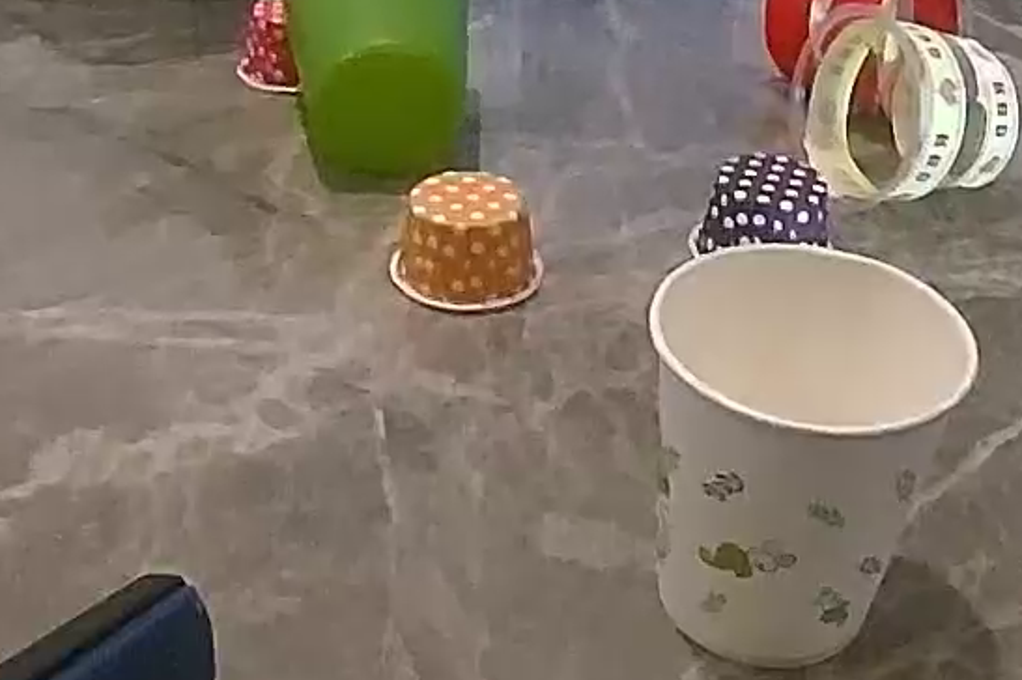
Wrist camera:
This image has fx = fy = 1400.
whats closer to the camera the green cup at 374,2 or the orange polka-dot paper cup at 468,238
Answer in a sentence.
Answer:
That would be the orange polka-dot paper cup.
What width must the gripper clear to close on the orange polka-dot paper cup at 468,238? Tell me briefly.
Answer:
Approximately 4.2 centimeters.
Tell me how far it is between the green cup at 374,2 and the orange polka-dot paper cup at 468,238. Tell me briefly.
Answer:
Approximately 11.7 centimeters.
